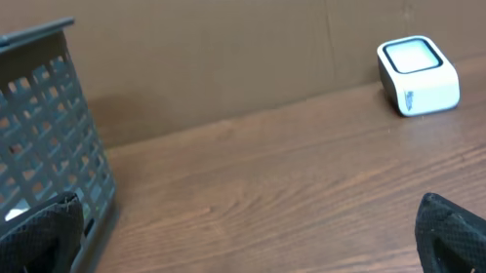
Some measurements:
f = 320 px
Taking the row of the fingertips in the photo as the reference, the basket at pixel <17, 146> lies above it.
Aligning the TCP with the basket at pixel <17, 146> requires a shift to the left.
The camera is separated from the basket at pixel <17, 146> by 0.286m.
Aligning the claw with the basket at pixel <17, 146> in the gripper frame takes 0.208m left and 0.093m down.
